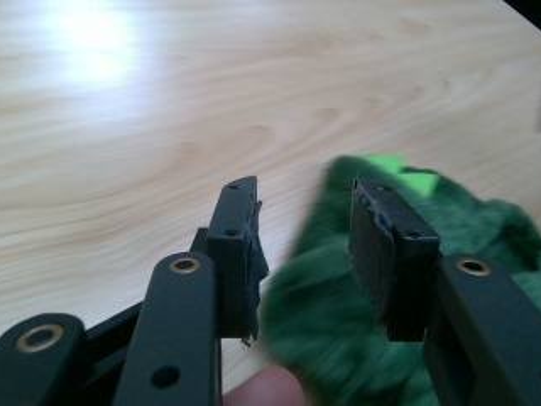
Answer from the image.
pixel 16,109 further than 13 inches from cam No.
At what distance from the camera does pixel 149,34 appear? [inches] 8.4 inches, roughly.
Does pixel 158,39 appear closer to the camera than pixel 423,263 in this picture? No.
